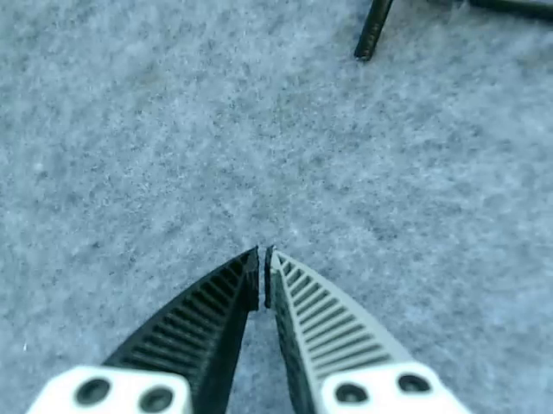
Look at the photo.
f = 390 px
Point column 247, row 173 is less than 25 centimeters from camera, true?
yes
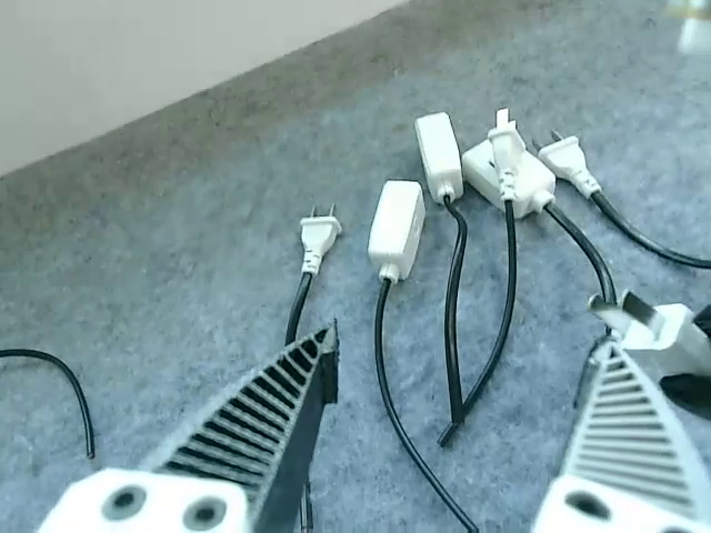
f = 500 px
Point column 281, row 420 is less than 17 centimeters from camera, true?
yes
